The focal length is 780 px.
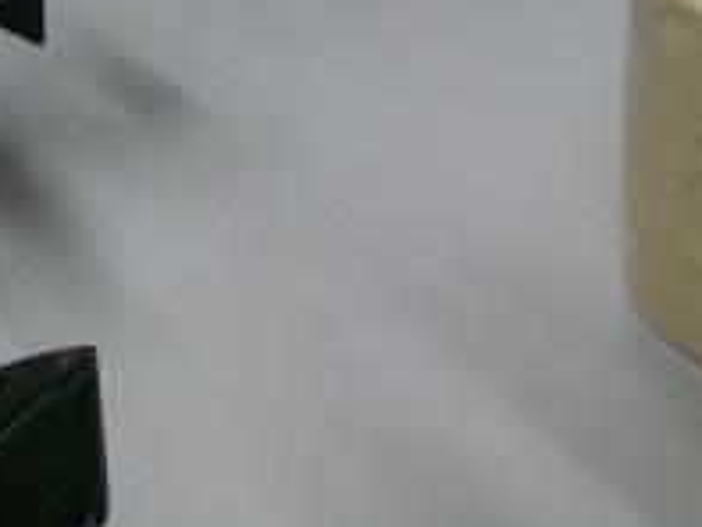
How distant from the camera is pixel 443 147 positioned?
293 mm

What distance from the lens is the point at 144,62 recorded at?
397 millimetres

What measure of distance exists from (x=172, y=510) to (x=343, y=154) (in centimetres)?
15.0

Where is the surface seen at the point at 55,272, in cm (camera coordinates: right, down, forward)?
(-11.5, 0.4, 30.8)

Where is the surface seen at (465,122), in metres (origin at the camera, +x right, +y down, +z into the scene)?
(0.044, -0.054, 0.300)

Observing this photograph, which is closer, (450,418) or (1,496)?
(1,496)

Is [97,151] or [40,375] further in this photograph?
[97,151]

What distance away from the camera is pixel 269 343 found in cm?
25.3

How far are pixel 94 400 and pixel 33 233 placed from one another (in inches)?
10.36

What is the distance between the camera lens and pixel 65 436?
8.0cm

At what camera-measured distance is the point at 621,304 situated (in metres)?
0.226

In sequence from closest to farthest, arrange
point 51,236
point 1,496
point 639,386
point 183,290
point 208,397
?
point 1,496, point 639,386, point 208,397, point 183,290, point 51,236

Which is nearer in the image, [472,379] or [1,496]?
[1,496]

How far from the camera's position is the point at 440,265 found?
0.255 meters

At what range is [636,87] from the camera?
163mm

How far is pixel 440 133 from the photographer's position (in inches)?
11.81

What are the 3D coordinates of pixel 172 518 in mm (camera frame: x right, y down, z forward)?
(-51, 73, 221)

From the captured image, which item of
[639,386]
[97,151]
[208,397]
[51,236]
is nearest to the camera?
[639,386]

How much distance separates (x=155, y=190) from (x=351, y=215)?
0.302 feet

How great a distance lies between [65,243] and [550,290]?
0.637ft

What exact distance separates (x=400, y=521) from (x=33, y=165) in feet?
0.825

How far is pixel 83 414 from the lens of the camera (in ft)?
0.277

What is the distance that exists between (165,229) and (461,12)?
163 millimetres
